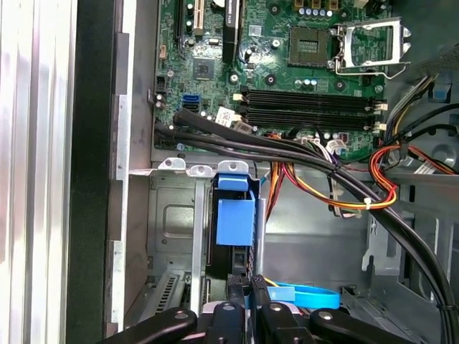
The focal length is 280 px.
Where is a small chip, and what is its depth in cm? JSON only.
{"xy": [203, 66], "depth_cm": 29.4}
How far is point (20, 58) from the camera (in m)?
0.304
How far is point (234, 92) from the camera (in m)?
0.298
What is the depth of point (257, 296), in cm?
12.7
